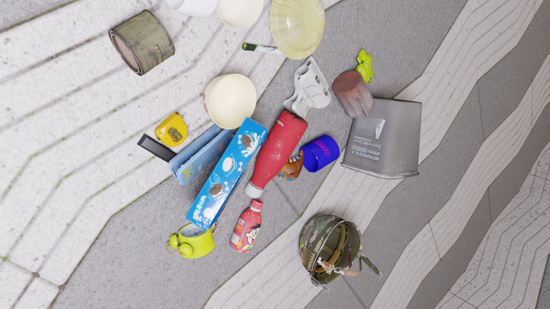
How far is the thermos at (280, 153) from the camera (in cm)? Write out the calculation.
Edges: (296, 115), (249, 196)
Actual span parallel to the image plane ~ 23.6 cm
Span in pixels = sqrt((296 - 249)**2 + (196 - 115)**2) = 94 px
Focal length ~ 390 px
Depth = focal length * actual span / span in pixels = 390 * 23.6 / 94 = 97.9 cm
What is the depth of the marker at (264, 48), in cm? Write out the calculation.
Edges: (241, 47), (281, 52)
Actual span parallel to the image plane ~ 9.4 cm
Span in pixels = sqrt((281 - 241)**2 + (52 - 47)**2) = 40 px
Depth = focal length * actual span / span in pixels = 390 * 9.4 / 40 = 91.7 cm
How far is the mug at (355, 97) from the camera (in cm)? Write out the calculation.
Edges: (343, 72), (367, 115)
Actual span parallel to the image plane ~ 13.7 cm
Span in pixels = sqrt((367 - 343)**2 + (115 - 72)**2) = 49 px
Depth = focal length * actual span / span in pixels = 390 * 13.7 / 49 = 109.0 cm
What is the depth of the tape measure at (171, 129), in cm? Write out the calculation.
Edges: (157, 139), (182, 118)
Actual span parallel to the image plane ~ 6.8 cm
Span in pixels = sqrt((182 - 157)**2 + (139 - 118)**2) = 33 px
Depth = focal length * actual span / span in pixels = 390 * 6.8 / 33 = 80.4 cm
